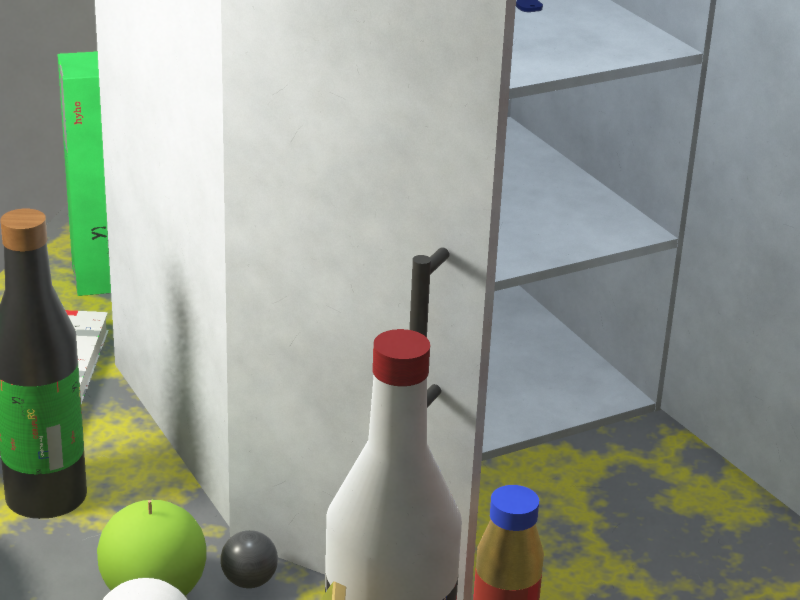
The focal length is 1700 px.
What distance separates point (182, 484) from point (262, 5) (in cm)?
42.6

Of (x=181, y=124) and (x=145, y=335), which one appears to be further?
(x=145, y=335)

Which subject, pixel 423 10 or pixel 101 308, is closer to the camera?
pixel 423 10

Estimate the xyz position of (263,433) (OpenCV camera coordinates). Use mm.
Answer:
(-93, 91, 1159)

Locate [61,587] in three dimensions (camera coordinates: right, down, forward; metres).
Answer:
(-0.234, 0.199, 1.173)

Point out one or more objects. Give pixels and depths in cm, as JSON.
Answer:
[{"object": "key", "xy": [529, 5], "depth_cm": 129.7}]

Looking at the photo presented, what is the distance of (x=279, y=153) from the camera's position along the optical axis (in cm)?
104.7

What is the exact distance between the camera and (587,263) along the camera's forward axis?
1277 mm

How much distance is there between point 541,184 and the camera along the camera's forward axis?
54.48 inches

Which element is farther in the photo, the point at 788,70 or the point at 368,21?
the point at 788,70

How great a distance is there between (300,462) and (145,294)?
22.7cm

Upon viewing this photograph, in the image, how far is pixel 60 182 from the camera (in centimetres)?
304.6

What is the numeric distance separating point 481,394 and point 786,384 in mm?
298

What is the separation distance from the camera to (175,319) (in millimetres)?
1249

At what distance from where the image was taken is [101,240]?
4.904ft

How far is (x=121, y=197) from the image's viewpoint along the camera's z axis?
51.41 inches

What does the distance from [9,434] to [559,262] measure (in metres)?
0.42

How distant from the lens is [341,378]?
1104 mm
